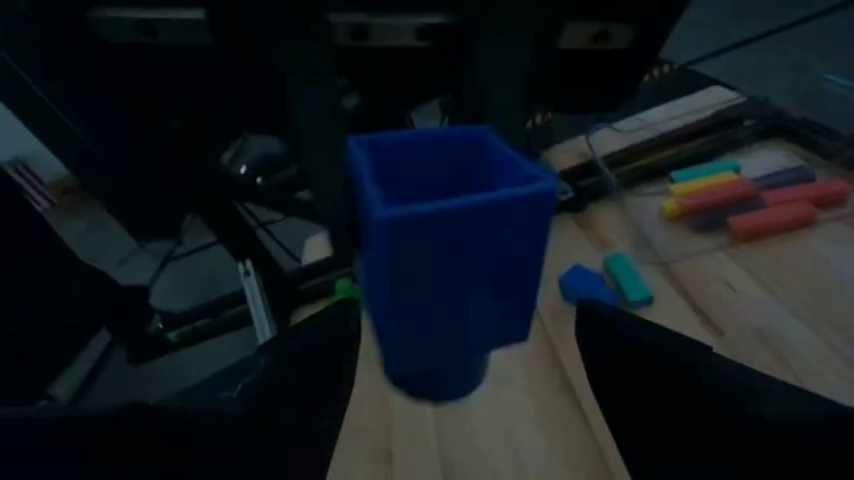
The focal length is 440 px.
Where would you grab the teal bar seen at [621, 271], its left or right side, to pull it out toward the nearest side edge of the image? right
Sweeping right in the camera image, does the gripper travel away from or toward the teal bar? toward
